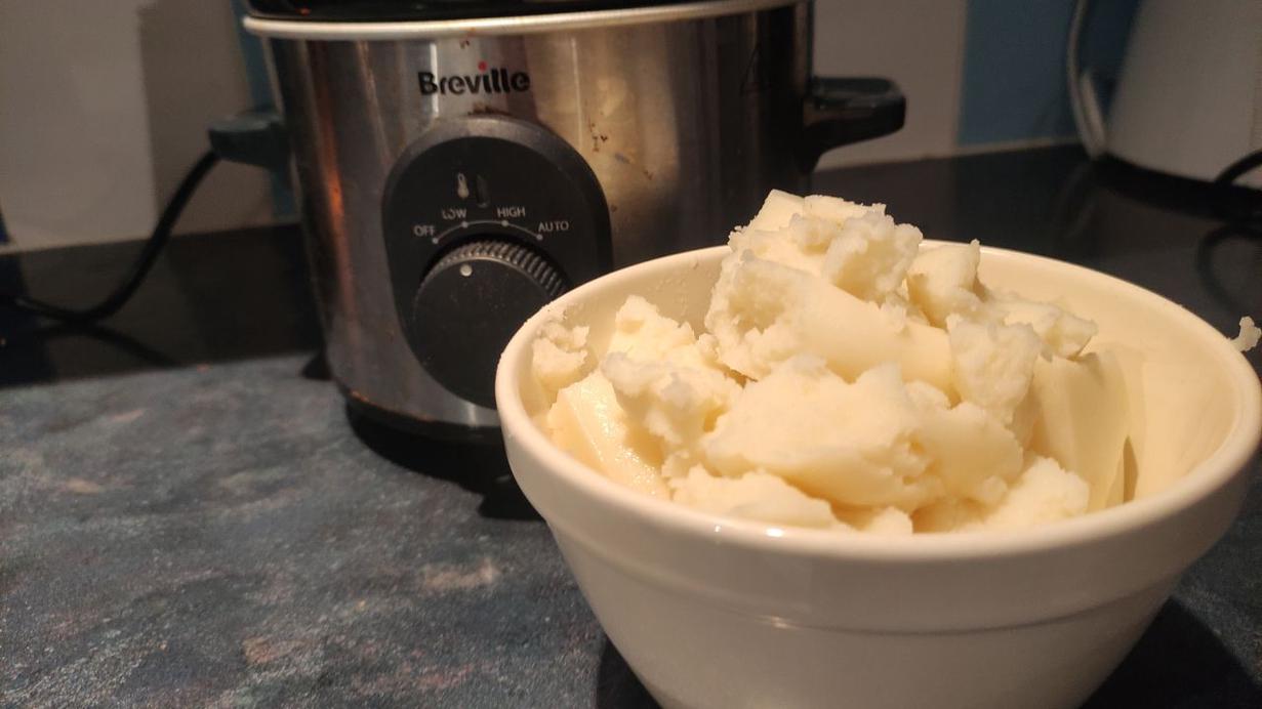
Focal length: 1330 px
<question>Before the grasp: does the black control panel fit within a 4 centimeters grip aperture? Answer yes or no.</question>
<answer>no</answer>
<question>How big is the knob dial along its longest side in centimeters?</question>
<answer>5.1</answer>
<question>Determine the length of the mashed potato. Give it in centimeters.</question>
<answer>14.3</answer>
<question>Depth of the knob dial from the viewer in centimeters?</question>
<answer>42.8</answer>
